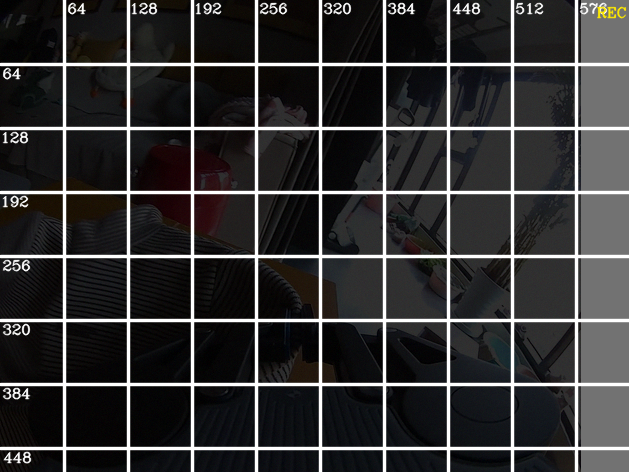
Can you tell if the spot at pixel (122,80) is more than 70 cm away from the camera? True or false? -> true
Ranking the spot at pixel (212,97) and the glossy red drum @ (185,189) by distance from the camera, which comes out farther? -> the spot at pixel (212,97)
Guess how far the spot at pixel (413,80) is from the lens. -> 238.7 cm
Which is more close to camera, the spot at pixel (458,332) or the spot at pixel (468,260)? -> the spot at pixel (458,332)
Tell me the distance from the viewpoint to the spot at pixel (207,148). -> 90.8 cm
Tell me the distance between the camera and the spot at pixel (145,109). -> 125.0 cm
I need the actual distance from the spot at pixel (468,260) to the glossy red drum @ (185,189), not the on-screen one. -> 251.0 cm
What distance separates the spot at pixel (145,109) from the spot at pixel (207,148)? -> 77.1 cm
